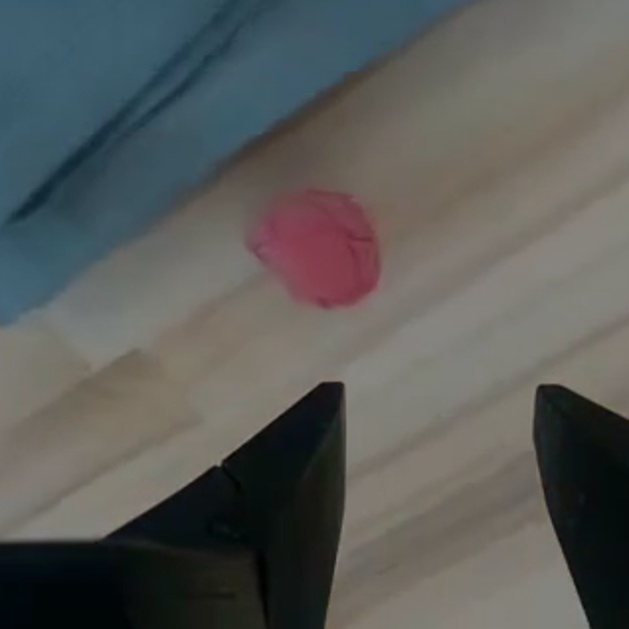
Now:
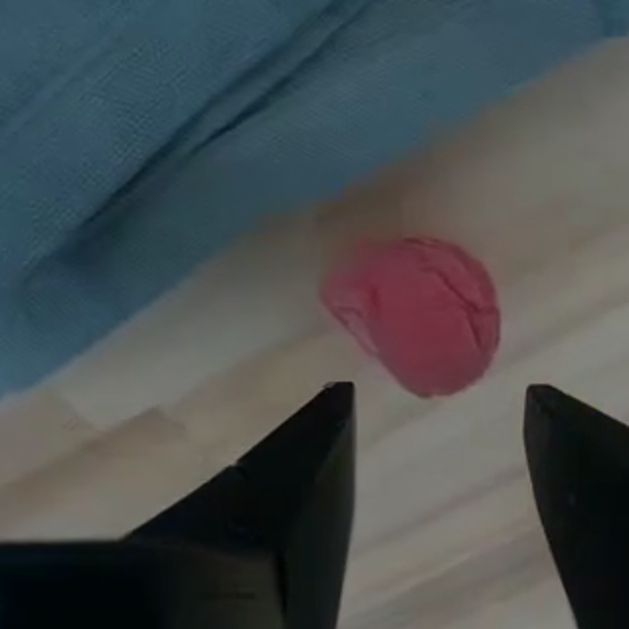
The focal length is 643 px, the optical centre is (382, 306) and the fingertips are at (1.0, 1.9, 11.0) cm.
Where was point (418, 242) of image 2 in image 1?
[317, 194]
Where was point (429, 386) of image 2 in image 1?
[321, 296]
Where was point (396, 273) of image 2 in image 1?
[301, 218]
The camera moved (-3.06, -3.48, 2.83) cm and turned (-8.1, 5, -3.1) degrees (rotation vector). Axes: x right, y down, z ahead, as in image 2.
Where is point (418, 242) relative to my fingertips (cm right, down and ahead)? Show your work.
Same point in image 1: (317, 194)
Lens distortion: small
Without the rotation = (317, 194) rotated by (8.1, -5, 3.1) degrees = (265, 90)
Shift in x = 265 − 418 = -153 px
Pixels from centre = 265 − 382 = -117 px
Depth = (focal length × move right − pixels from centre × move ahead) / shift = (643 × (-3.06) − (-117) × 2.83) / (-153) = (-1967.58 − (-331.11)) / (-153) = -1636.47 / (-153) = 10.7 cm
Right of the camera = (x − centre x) × depth / focal length = (418 − 382) × 10.7 / 643 = 0.6 cm
Down from the camera = (y − centre y) × depth / focal length = (242 − 306) × 10.7 / 643 = -1.1 cm
Offset = (right, down, depth) − fingertips = (0.6, -1.1, 10.7) − (1.0, 1.9, 11.0) = (-0.4, -3.0, -0.3) cm
Would the fingertips close on that exact spot? no
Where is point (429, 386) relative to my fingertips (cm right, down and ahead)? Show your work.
Same point in image 1: (321, 296)
Lens distortion: small
Without the rotation = (321, 296) rotated by (8.1, -5, 3.1) degrees = (266, 199)
Shift in y = 199 − 386 = -187 px
Pixels from centre = 199 − 306 = -107 px
Depth = (focal length × move down − pixels from centre × move ahead) / shift = (643 × (-3.48) − (-107) × 2.83) / (-187) = (-2237.64 − (-302.81)) / (-187) = -1934.83 / (-187) = 10.3 cm
Right of the camera = (x − centre x) × depth / focal length = (429 − 382) × 10.3 / 643 = 0.8 cm
Down from the camera = (y − centre y) × depth / focal length = (386 − 306) × 10.3 / 643 = 1.3 cm
Offset = (right, down, depth) − fingertips = (0.8, 1.3, 10.3) − (1.0, 1.9, 11.0) = (-0.2, -0.6, -0.7) cm
Would the fingertips close on that exact spot? yes
